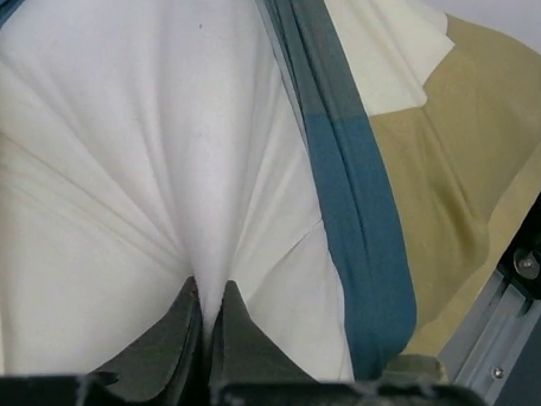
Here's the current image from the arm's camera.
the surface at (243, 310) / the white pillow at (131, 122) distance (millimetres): 111
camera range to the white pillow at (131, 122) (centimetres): 19.2
